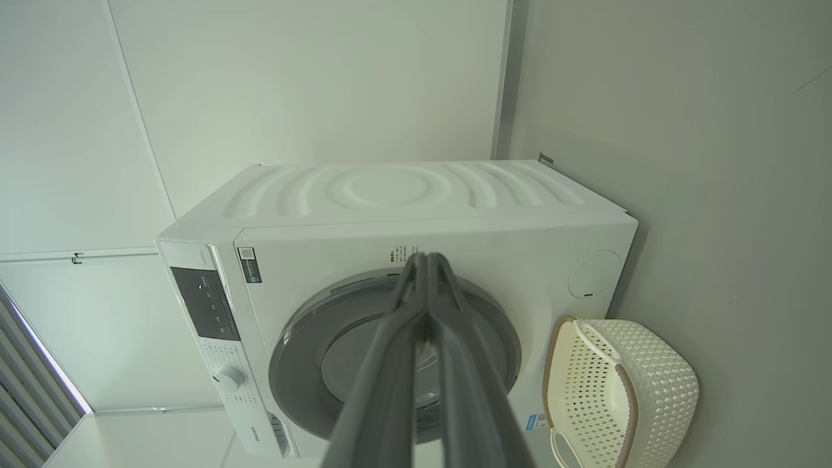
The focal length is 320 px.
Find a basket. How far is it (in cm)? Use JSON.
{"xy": [645, 400], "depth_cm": 46.6}
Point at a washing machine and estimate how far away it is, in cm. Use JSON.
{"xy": [284, 254], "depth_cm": 50.2}
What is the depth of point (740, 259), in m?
0.408
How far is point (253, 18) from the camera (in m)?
0.928
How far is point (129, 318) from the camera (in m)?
1.308
